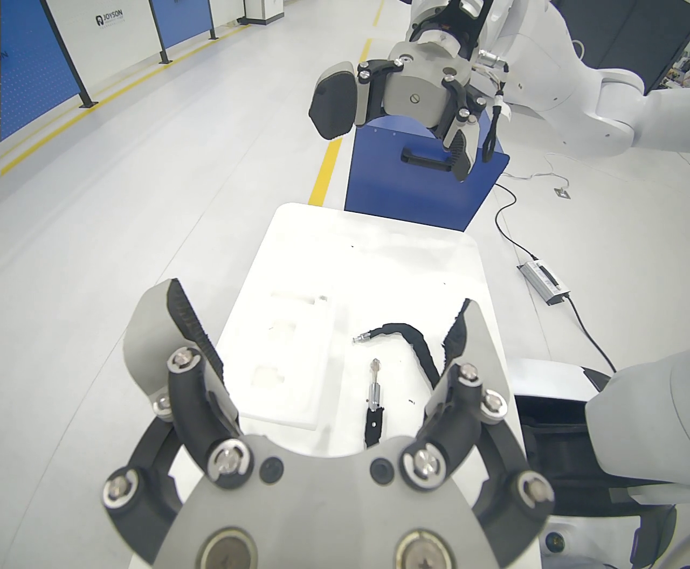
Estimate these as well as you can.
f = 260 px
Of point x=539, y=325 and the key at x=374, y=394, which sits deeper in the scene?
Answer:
Point x=539, y=325
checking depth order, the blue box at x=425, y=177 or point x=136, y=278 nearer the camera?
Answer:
The blue box at x=425, y=177
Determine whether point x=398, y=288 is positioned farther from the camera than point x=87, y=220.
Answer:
No
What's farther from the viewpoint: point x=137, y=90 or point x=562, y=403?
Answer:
Point x=137, y=90
